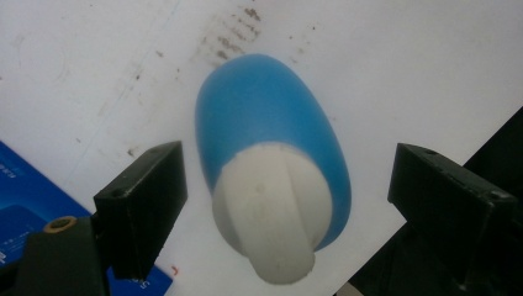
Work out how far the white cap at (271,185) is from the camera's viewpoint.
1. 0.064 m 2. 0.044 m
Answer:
1
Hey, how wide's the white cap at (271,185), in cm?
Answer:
2.9 cm
